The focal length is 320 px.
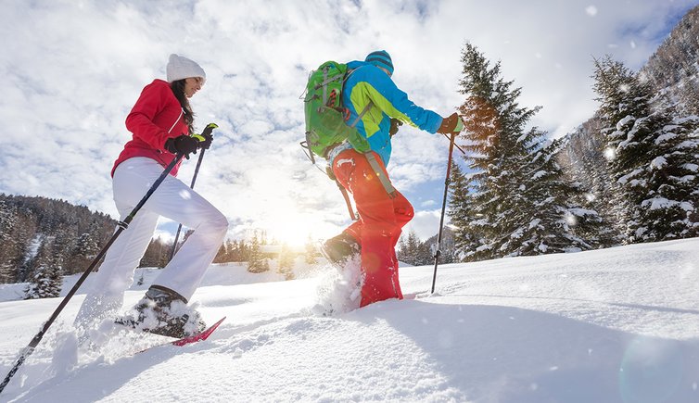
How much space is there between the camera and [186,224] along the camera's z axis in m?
2.41

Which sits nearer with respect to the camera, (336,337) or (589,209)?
(336,337)

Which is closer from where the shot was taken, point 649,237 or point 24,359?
point 24,359

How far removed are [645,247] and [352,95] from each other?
317 cm

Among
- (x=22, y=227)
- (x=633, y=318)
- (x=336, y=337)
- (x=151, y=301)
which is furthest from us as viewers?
(x=22, y=227)

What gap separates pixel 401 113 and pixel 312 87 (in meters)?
0.85

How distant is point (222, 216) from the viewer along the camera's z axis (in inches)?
100

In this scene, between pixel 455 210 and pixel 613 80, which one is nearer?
pixel 613 80

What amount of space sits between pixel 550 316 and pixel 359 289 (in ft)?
4.72

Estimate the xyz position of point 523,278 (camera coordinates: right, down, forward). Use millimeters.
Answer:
(1277, 565, 2369)

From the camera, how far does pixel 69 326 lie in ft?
7.67

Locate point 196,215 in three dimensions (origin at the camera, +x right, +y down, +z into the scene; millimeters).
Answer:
(-1141, 104, 2414)

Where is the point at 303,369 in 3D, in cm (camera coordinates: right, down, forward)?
(-17, 63, 121)

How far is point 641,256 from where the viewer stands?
2434 mm

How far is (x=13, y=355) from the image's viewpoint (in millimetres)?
2039

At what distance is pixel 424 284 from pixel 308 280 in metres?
2.70

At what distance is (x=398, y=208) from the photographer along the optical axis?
116 inches

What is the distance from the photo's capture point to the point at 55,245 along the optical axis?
67625 millimetres

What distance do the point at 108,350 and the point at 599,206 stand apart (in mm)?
46213

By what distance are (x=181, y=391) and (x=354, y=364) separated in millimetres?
634

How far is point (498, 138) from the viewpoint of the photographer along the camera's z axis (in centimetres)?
1508

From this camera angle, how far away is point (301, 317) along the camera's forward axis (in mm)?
2238

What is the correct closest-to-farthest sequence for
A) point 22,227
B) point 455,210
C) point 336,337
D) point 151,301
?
1. point 336,337
2. point 151,301
3. point 455,210
4. point 22,227
